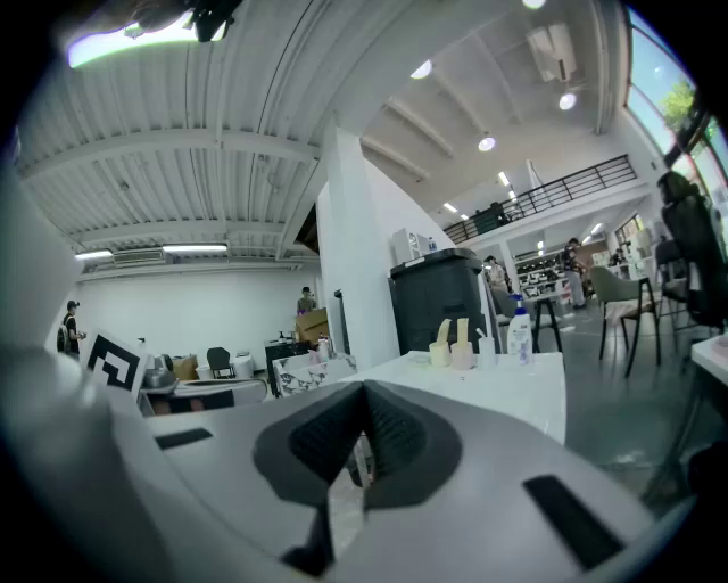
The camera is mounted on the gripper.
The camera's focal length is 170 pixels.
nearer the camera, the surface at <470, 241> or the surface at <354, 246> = the surface at <354, 246>
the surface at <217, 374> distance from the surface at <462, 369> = 157.5 in
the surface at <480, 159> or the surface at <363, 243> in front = the surface at <363, 243>
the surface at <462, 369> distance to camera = 22.8 in
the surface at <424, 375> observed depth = 24.7 in
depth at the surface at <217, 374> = 99.8 in
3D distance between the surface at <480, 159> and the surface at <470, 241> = 103.3 in
